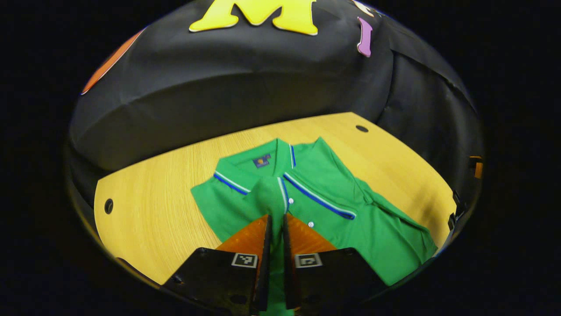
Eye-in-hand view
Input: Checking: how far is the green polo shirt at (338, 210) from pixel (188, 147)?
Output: Roughly 35.1 centimetres.
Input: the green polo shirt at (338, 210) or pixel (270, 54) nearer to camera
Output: That's the green polo shirt at (338, 210).
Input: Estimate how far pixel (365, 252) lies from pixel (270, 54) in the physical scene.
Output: The distance is about 46.0 centimetres.
